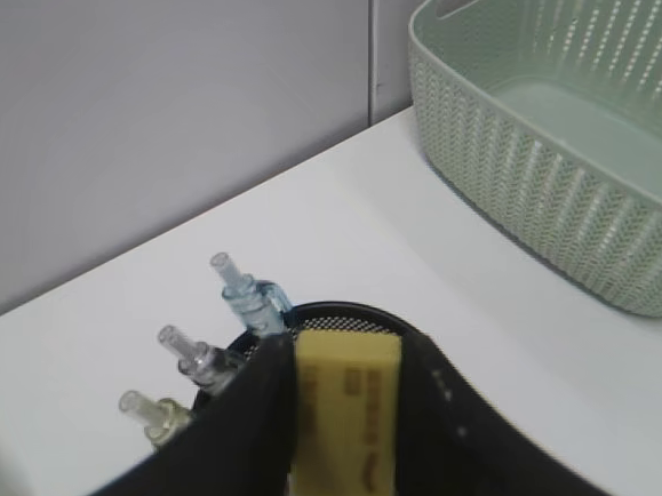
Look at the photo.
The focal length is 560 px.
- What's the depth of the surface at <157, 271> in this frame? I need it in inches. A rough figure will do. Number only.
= 13
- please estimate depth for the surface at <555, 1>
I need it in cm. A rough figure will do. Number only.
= 34
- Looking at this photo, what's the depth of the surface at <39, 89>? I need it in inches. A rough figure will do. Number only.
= 9
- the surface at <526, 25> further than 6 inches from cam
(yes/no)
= yes
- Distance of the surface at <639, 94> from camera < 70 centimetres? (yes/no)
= yes
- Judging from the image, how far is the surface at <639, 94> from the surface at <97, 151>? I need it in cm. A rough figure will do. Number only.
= 32
